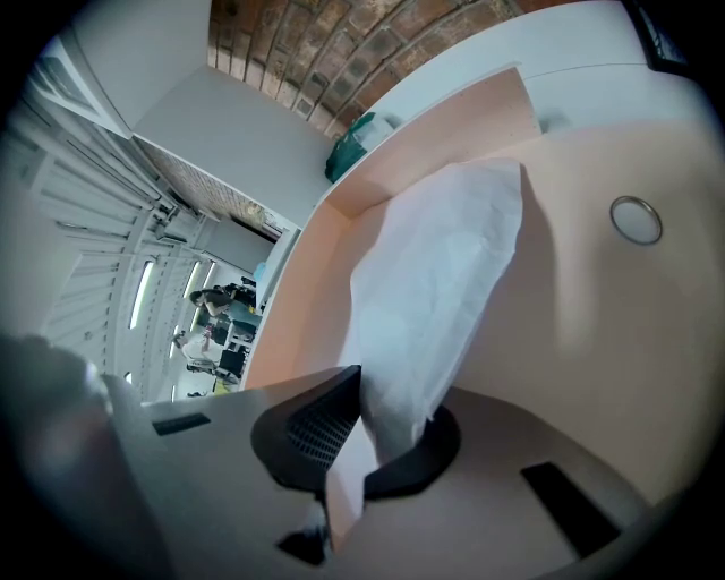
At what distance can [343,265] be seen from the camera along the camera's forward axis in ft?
0.53

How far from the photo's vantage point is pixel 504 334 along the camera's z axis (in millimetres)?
57

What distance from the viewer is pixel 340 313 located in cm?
14.6

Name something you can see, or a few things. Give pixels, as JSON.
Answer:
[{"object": "paper", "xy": [442, 272]}, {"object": "metal ring", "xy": [636, 219]}, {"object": "tray floor", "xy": [590, 329]}]

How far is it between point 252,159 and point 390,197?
0.31 metres

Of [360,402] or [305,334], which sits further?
[305,334]

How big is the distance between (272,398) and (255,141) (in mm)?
439

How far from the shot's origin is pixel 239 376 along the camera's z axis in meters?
2.43

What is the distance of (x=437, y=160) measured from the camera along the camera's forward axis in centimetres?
11.3

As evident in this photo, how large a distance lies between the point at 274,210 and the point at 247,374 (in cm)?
31.1

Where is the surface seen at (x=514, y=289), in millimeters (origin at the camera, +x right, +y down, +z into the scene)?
(66, 2, 60)

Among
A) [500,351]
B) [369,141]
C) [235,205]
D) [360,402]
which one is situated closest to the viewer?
[500,351]

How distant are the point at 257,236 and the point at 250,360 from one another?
7.984 ft

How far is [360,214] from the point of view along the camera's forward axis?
18.3cm

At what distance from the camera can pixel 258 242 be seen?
2.04 metres

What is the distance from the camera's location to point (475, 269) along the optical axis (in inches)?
3.88

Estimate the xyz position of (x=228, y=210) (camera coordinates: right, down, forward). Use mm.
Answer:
(-1561, -879, 1601)
